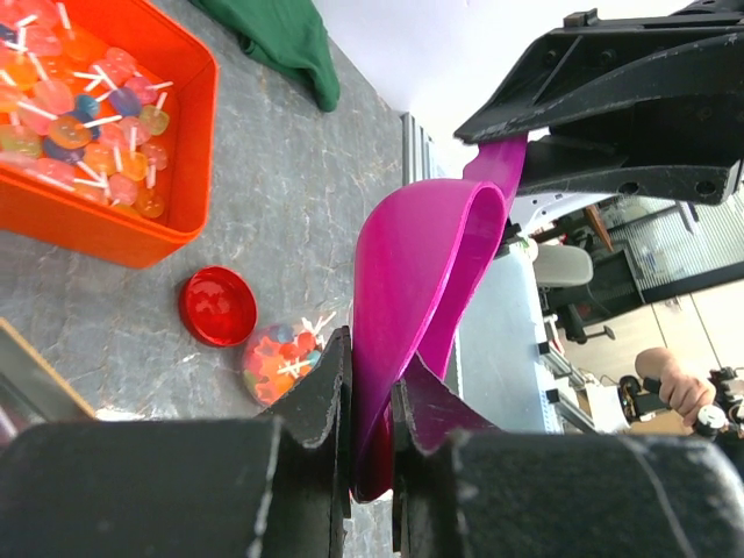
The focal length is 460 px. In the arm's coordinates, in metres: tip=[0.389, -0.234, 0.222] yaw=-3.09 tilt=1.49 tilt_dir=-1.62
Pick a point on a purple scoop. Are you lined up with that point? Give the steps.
Purple scoop: at (427, 244)
Spot straight below the gripper: (100, 437)
Offset right in the image ≈ -0.021 m, after correcting for the viewing angle (in raw pixels, the point is right of the landing spot)
Offset up in the image ≈ 0.008 m
Image right, in the arm's axes = (cos(yaw), sin(yaw)) = (cos(-3.09), sin(-3.09)) = (-0.999, -0.052)
Image up, in the arm's axes = (-sin(yaw), cos(yaw)) = (0.052, -0.999)
Move = offset right × image right + offset up × image up = -0.021 × (-0.999, -0.052) + 0.008 × (0.052, -0.999) = (0.021, -0.007) m
New position = tip + move = (0.389, -0.234) + (0.021, -0.007) = (0.410, -0.241) m
Length of the move = √(0.021² + (-0.007)²) = 0.022 m
Lined up (within 0.02 m)? 0.022 ≥ 0.02, so no
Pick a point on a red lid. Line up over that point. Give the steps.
Red lid: at (215, 301)
Spot straight below the gripper: (100, 437)
Offset right in the image ≈ 0.054 m
Offset up in the image ≈ 0.115 m
Image right, in the arm's axes = (cos(yaw), sin(yaw)) = (cos(-3.09), sin(-3.09)) = (-0.999, -0.052)
Image up, in the arm's axes = (-sin(yaw), cos(yaw)) = (0.052, -0.999)
Move = offset right × image right + offset up × image up = 0.054 × (-0.999, -0.052) + 0.115 × (0.052, -0.999) = (-0.048, -0.118) m
New position = tip + move = (0.389, -0.234) + (-0.048, -0.118) = (0.341, -0.352) m
Length of the move = √((-0.048)² + (-0.118)²) = 0.127 m
Already lined up (within 0.02 m)? 0.127 ≥ 0.02, so no
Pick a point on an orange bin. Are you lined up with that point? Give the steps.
Orange bin: at (42, 212)
Spot straight below the gripper: (100, 437)
Offset right in the image ≈ -0.078 m
Offset up in the image ≈ 0.103 m
Image right, in the arm's axes = (cos(yaw), sin(yaw)) = (cos(-3.09), sin(-3.09)) = (-0.999, -0.052)
Image up, in the arm's axes = (-sin(yaw), cos(yaw)) = (0.052, -0.999)
Move = offset right × image right + offset up × image up = -0.078 × (-0.999, -0.052) + 0.103 × (0.052, -0.999) = (0.083, -0.099) m
New position = tip + move = (0.389, -0.234) + (0.083, -0.099) = (0.472, -0.333) m
Length of the move = √(0.083² + (-0.099)²) = 0.129 m
Lined up (within 0.02 m)? 0.129 ≥ 0.02, so no
